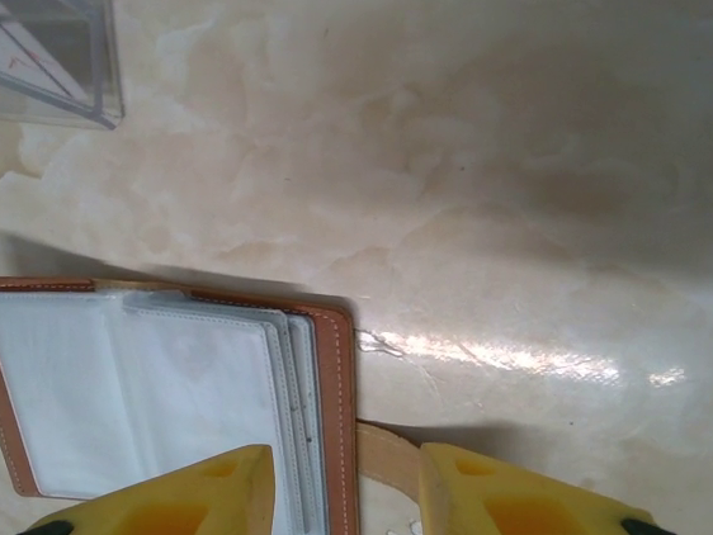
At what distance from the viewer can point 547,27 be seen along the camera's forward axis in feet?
0.363

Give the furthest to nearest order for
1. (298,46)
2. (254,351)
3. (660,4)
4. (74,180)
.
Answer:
(74,180) > (254,351) > (298,46) > (660,4)

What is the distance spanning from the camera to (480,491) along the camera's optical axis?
71 mm

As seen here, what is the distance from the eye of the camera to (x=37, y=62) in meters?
0.146

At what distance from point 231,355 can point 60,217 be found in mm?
90

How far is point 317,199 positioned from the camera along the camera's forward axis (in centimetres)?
14.4

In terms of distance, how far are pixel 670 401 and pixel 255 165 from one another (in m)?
0.129

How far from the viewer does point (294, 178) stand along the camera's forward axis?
0.144 meters

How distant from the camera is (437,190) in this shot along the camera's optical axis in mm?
131

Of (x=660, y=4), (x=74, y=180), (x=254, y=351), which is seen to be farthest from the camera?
(x=74, y=180)

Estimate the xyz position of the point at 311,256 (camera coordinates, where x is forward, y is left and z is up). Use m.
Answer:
(0.151, 0.014, 0.003)

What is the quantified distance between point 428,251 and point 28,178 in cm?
15.3

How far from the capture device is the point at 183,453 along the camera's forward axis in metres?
0.184

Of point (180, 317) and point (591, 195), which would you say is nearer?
point (591, 195)

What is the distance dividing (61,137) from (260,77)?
0.275ft

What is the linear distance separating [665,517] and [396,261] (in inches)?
4.04

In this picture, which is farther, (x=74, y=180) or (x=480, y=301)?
(x=74, y=180)

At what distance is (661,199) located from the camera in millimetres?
113

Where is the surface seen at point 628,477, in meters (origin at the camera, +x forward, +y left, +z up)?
(0.137, -0.075, -0.058)

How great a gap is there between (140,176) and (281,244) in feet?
0.181

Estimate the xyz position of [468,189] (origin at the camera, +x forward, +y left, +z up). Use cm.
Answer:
(12.8, -2.8, 2.0)

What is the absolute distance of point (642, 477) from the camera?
135 millimetres

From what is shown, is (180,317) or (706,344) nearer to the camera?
(706,344)
